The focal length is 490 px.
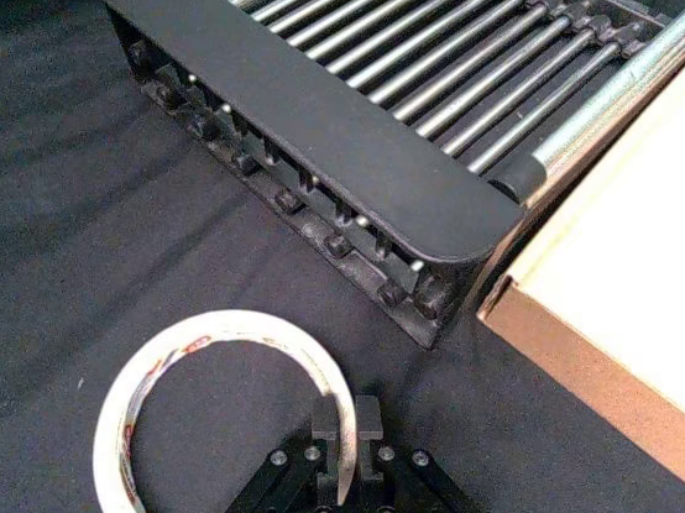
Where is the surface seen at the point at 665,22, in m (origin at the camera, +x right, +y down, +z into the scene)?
(0.181, -0.131, 0.278)

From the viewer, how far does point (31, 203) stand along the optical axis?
23.3cm

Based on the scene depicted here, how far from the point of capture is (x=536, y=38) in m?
0.279

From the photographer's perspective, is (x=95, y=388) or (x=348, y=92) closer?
(x=348, y=92)

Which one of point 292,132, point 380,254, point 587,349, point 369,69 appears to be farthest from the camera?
point 369,69

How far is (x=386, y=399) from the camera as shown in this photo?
0.188 m

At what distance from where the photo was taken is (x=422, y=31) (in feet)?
0.921

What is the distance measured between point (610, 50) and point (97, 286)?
11.67 inches

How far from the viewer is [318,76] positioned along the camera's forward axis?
5.99 inches

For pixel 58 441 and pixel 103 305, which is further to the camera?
pixel 103 305

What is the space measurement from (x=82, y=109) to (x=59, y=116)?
0.041ft

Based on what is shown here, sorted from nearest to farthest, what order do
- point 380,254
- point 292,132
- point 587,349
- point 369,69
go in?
1. point 292,132
2. point 587,349
3. point 380,254
4. point 369,69

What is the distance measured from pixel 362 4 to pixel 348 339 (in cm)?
21.1

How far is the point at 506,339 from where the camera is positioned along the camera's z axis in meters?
0.200

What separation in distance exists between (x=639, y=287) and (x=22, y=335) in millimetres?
264

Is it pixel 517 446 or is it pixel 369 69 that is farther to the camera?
pixel 369 69

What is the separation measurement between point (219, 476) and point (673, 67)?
24.3cm

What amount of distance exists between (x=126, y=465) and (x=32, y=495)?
3.4 centimetres

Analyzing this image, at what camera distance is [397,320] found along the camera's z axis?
202 millimetres

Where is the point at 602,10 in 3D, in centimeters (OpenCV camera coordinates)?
(15.5, -14.7, 29.3)

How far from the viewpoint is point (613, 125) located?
177mm

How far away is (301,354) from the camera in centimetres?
19.1

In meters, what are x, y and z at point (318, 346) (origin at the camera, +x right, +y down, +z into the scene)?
(-0.010, 0.035, 0.190)
